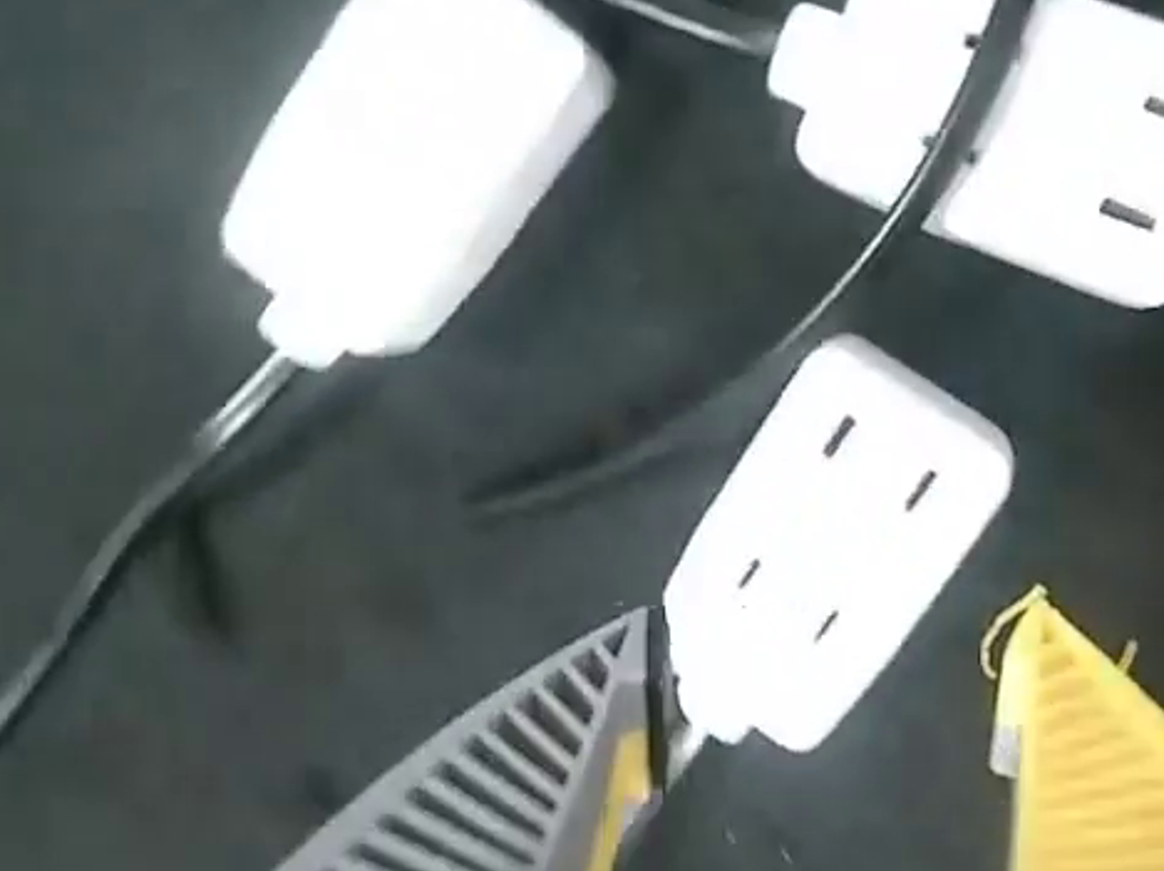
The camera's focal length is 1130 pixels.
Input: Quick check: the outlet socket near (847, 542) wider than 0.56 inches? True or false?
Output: true
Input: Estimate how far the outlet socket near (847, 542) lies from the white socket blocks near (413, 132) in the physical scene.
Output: 3.0 inches
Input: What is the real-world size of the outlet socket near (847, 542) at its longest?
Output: 2.3 inches
